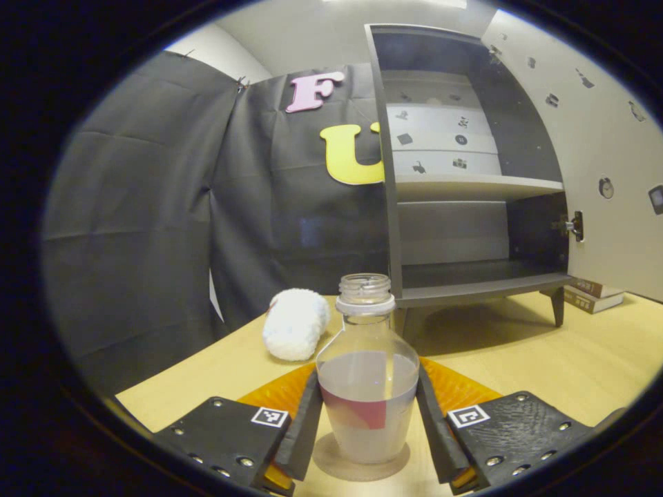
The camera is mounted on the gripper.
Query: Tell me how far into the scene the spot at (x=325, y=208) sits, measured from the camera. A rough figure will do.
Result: It's about 0.83 m away.
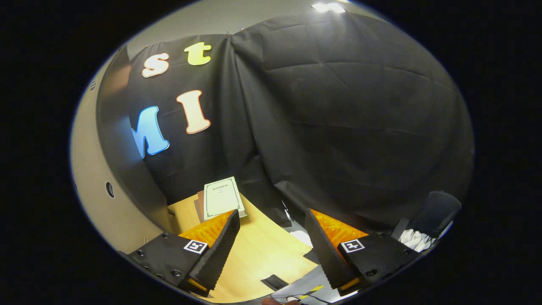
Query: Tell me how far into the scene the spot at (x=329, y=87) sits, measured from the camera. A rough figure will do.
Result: It's about 0.52 m away.
